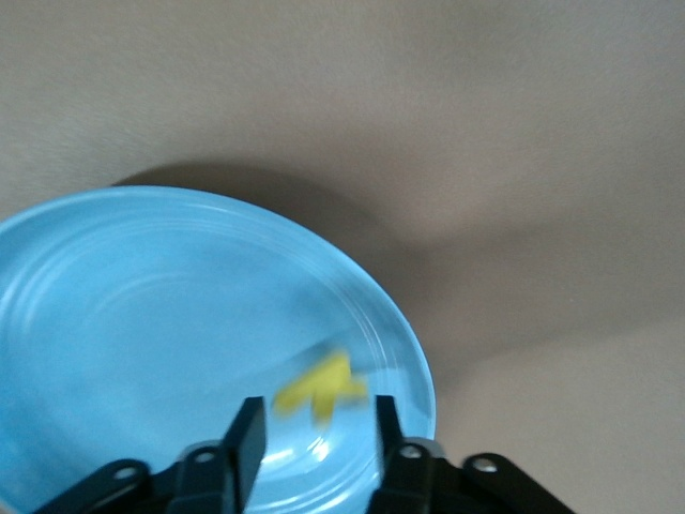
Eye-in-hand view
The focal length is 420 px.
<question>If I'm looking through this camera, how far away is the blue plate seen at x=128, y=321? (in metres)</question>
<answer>The depth is 0.168 m.</answer>
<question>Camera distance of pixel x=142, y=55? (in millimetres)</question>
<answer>134 mm.</answer>
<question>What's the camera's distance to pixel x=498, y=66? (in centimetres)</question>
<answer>Around 13.5 cm.</answer>
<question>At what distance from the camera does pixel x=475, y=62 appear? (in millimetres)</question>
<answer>Its depth is about 134 mm.</answer>
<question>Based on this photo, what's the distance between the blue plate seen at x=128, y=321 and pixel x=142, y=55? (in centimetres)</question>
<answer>Around 10.0 cm, point to point.</answer>
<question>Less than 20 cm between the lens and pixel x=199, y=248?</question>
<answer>yes</answer>
